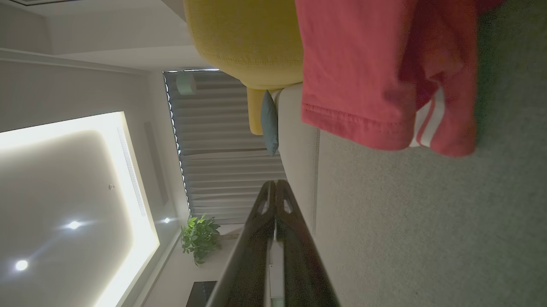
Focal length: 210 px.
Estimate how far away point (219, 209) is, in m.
4.45
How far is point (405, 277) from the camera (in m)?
0.17
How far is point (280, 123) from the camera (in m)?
1.47
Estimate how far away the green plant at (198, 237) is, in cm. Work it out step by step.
Physical span: about 76.1 cm
Opposite edges: (183, 252), (214, 223)
Span in the image = sqrt((214 - 183)^2 + (252 - 223)^2) = 42 px
Depth = focal length * physical span / span in the image = 210 * 76.1 / 42 = 380.5 cm
